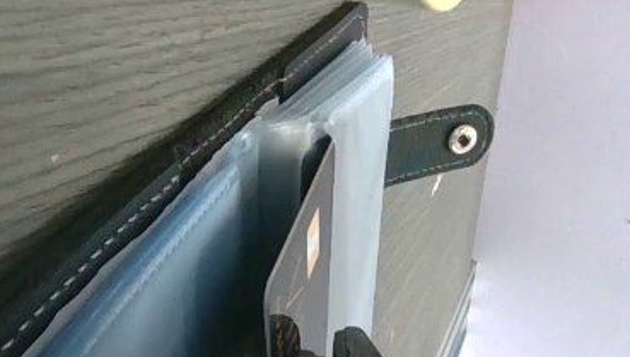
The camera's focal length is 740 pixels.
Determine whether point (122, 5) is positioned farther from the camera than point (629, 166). Nope.
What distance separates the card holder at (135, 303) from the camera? About 9.2 centimetres.
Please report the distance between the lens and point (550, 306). About 70.5 centimetres.
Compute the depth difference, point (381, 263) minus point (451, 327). About -32.2 centimetres.
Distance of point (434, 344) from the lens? About 50.9 centimetres.
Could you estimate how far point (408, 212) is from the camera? About 31.5 centimetres.
